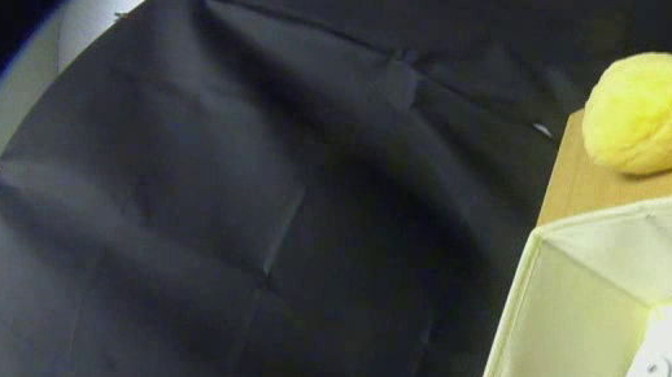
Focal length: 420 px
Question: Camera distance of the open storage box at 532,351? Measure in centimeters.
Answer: 23.1 cm

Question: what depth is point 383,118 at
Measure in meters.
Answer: 0.926 m

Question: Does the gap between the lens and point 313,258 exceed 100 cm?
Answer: no

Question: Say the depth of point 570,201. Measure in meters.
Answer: 0.497 m

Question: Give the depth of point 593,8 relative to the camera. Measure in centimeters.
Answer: 59.6 cm

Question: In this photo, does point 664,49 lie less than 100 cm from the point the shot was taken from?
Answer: yes

